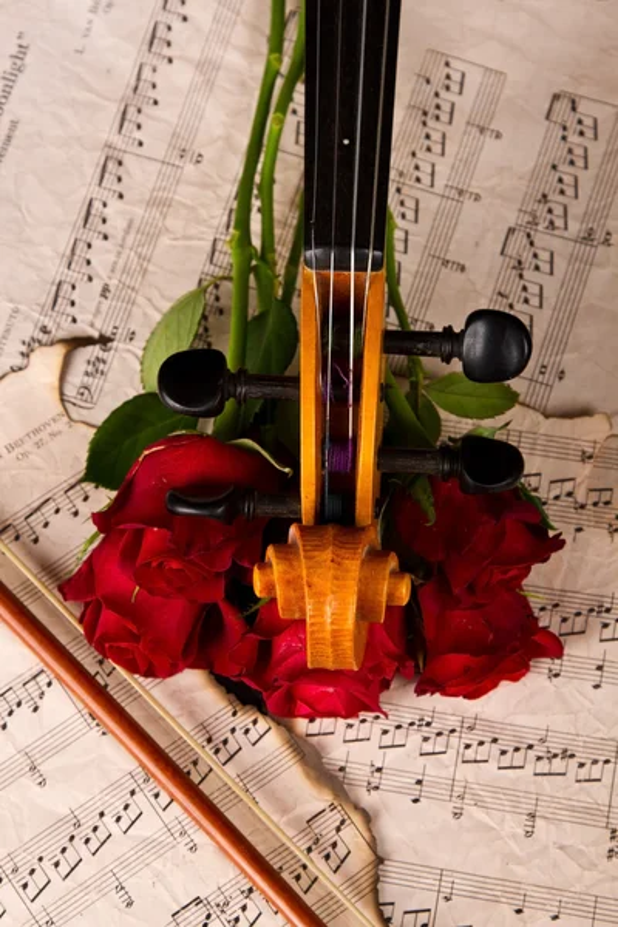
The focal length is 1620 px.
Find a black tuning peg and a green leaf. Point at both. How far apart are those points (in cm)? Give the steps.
Black tuning peg: at (473, 345), depth: about 47.2 cm
Green leaf: at (269, 348), depth: about 56.3 cm
Offset across the image: about 6.2 cm
Depth offset = 56.3 - 47.2 = 9.1 cm
Distance = sqrt(offset across the image^2 + depth offset^2) = sqrt(6.2^2 + 9.1^2) = 11.0 cm
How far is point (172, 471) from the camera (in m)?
0.483
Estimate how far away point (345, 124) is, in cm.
47.3
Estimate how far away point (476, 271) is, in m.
0.614
